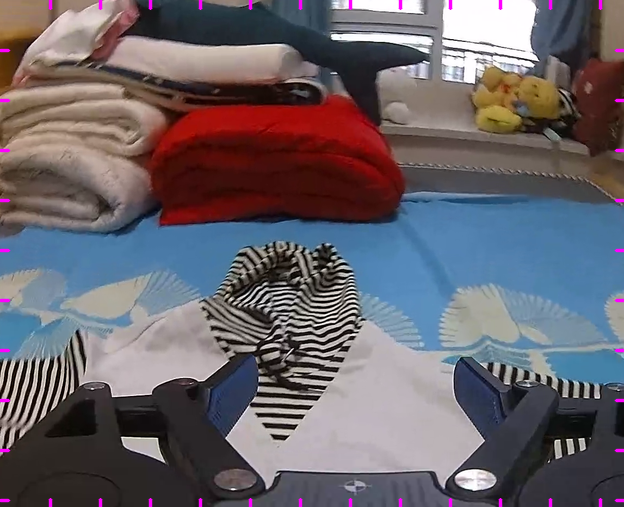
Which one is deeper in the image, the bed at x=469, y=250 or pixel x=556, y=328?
The bed at x=469, y=250 is deeper.
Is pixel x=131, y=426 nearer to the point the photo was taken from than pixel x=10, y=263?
yes
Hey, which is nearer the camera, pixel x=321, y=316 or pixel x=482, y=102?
Pixel x=321, y=316 is the nearer one.
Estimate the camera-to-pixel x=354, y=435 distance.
Looks like 38.2 cm.
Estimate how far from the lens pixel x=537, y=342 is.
About 49.5 cm.
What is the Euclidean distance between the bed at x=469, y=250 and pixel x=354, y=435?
Straight line: 50.0 cm.
